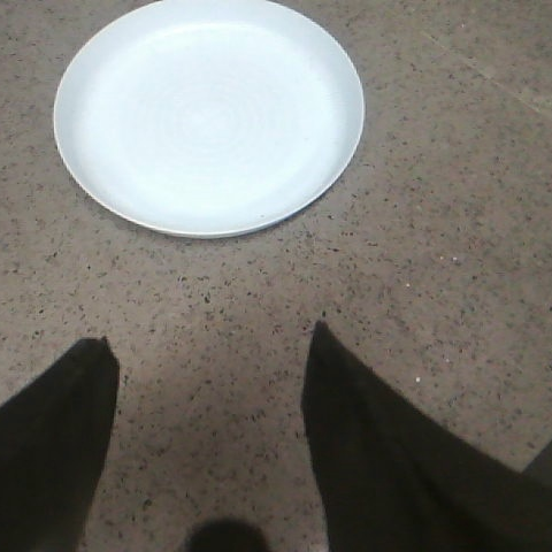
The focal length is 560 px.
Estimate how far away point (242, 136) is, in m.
0.342
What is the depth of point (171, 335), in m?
0.291
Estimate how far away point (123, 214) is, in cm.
30.1
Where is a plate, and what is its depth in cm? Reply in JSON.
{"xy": [208, 115], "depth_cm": 35.0}
